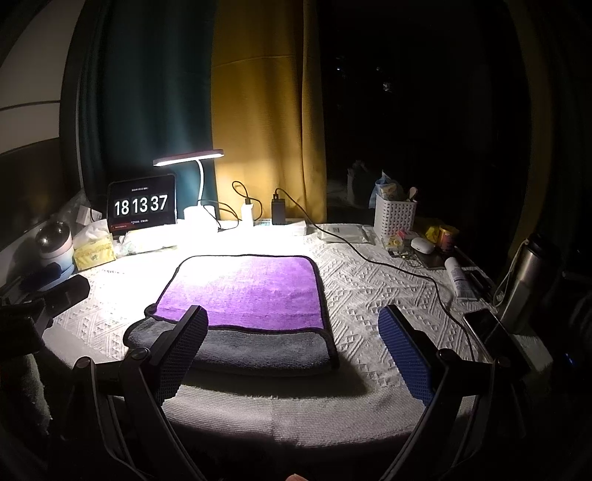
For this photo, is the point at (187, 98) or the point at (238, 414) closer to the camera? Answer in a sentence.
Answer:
Of the point at (187, 98) and the point at (238, 414), the camera is closer to the point at (238, 414).
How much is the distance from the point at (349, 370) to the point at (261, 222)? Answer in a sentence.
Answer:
The point at (349, 370) and the point at (261, 222) sit about 48.8 cm from each other.
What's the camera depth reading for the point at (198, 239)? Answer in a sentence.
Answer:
The camera sees the point at (198, 239) at a depth of 59.8 cm.
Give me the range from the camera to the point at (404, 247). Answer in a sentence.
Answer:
The point at (404, 247) lies at roughly 53.2 cm from the camera.
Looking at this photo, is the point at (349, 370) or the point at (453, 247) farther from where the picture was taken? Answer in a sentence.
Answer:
Between the point at (349, 370) and the point at (453, 247), the more distant from the lens is the point at (453, 247).
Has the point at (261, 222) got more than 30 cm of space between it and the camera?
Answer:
Yes
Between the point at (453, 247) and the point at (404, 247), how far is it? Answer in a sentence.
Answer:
The distance of the point at (404, 247) from the point at (453, 247) is about 14.1 cm.
